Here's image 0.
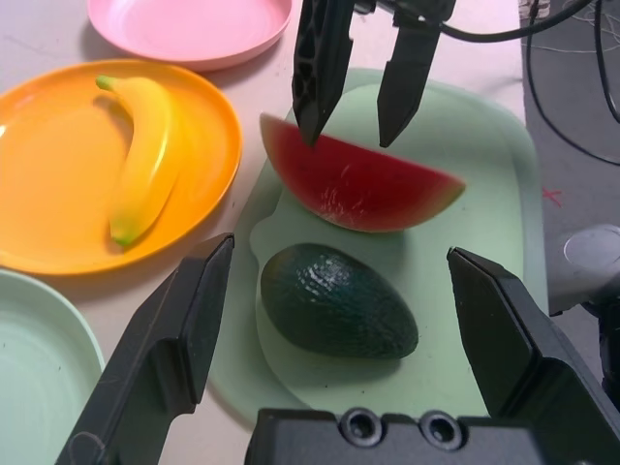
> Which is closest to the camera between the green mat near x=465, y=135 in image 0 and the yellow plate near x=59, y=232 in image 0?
yellow plate
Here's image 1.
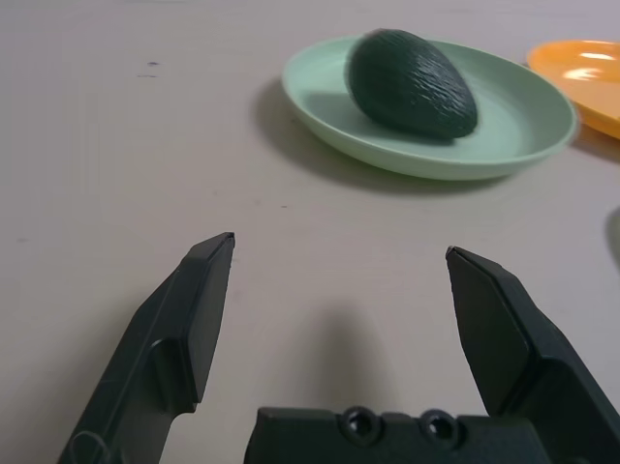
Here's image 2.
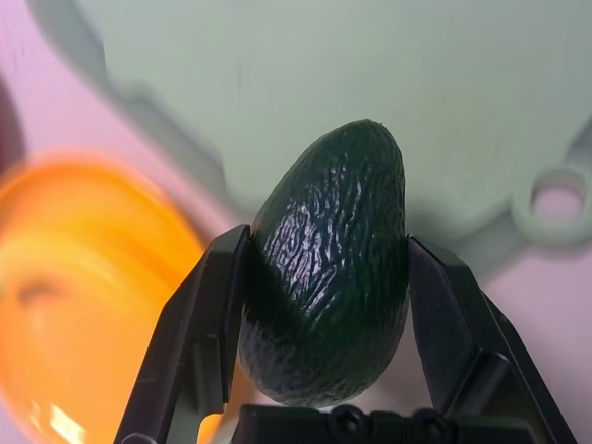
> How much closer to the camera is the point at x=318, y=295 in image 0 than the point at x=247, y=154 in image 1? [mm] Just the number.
38
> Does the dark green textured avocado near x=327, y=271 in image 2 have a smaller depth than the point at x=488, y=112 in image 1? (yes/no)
yes
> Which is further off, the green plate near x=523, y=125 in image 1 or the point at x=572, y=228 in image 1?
green plate near x=523, y=125 in image 1
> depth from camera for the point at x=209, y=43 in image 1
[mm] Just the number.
339
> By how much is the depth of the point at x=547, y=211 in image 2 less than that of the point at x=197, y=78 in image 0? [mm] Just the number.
160
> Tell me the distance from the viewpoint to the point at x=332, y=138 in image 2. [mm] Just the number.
122
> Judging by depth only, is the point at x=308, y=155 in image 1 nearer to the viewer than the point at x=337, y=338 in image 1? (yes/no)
no
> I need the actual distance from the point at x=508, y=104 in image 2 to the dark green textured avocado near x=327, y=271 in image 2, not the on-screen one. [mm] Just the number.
122
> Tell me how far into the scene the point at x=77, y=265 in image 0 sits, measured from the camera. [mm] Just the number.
242
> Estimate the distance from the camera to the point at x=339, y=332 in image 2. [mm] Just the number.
106
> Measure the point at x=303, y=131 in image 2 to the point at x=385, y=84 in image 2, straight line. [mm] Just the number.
44
